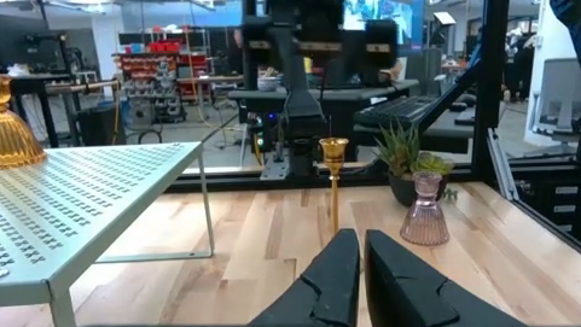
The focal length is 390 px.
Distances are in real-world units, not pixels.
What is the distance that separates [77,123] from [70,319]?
8.053ft

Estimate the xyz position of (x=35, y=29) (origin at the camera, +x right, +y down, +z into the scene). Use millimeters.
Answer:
(-1673, -882, 2756)

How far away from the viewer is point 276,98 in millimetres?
707

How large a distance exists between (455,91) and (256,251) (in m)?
0.43

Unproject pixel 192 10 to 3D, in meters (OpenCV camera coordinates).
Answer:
(-0.873, -1.383, 3.667)

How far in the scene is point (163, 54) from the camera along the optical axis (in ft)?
11.64

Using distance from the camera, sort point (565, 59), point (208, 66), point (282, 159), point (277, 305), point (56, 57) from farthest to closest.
1. point (208, 66)
2. point (56, 57)
3. point (565, 59)
4. point (282, 159)
5. point (277, 305)

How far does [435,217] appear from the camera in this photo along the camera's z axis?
47.2 cm

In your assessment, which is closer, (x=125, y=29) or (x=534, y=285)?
(x=534, y=285)

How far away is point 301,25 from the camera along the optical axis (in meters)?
0.45

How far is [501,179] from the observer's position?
1.942 feet

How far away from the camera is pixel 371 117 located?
85.9cm

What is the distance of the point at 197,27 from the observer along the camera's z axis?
3.57m

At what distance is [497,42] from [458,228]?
1.063 feet

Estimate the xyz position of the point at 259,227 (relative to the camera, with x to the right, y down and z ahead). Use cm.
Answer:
(-4.2, 8.8, 54.3)

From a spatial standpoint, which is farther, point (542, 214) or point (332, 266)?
point (542, 214)

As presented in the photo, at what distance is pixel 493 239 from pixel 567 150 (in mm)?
366

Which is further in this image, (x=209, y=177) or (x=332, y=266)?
(x=209, y=177)

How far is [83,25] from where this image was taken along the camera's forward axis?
3.65 meters

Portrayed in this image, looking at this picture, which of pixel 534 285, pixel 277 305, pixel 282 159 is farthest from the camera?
pixel 282 159

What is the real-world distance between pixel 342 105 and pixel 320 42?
45.0cm

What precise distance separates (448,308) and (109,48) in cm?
412.4

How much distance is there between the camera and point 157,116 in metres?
3.47
